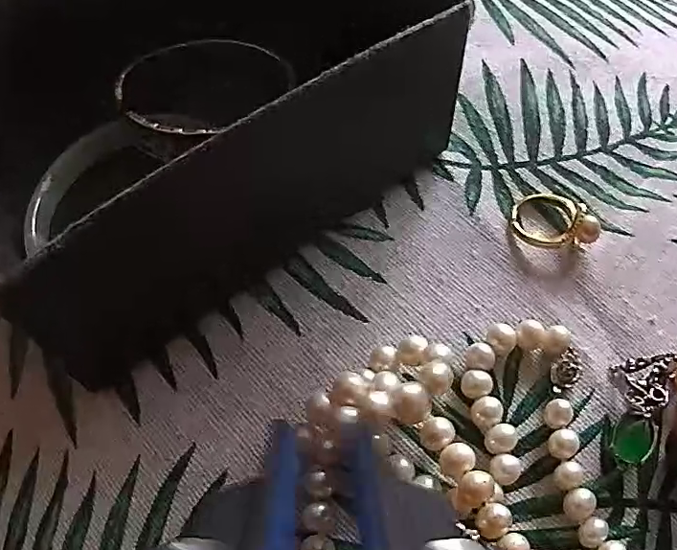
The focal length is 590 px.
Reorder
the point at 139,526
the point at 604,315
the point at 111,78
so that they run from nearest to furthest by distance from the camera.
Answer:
the point at 139,526 → the point at 604,315 → the point at 111,78

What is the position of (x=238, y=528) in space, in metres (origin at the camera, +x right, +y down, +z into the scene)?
(-0.016, 0.041, 0.087)

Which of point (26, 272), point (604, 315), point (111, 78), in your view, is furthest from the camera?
point (111, 78)

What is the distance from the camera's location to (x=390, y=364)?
0.14 meters

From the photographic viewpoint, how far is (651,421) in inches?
5.09

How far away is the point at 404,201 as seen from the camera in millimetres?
173

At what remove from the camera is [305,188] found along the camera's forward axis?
14.3 cm

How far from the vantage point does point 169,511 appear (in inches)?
5.08

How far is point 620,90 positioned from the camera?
0.655 feet

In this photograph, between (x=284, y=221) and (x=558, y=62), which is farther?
(x=558, y=62)

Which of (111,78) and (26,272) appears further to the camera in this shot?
(111,78)

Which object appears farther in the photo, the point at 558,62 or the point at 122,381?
the point at 558,62

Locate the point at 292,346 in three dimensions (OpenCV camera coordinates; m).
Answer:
(-0.012, 0.018, 0.151)

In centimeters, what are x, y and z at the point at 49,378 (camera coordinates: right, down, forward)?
(-8.0, 2.8, 14.7)

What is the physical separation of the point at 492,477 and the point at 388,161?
0.09m

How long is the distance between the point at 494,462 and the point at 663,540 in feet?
0.17

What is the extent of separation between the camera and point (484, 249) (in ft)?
0.54

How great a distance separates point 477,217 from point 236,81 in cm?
9.2

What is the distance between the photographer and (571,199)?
0.565ft

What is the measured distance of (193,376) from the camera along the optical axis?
147 millimetres

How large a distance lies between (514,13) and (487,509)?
0.20m

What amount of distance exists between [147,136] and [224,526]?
118 mm

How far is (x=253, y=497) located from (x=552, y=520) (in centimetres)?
7.5
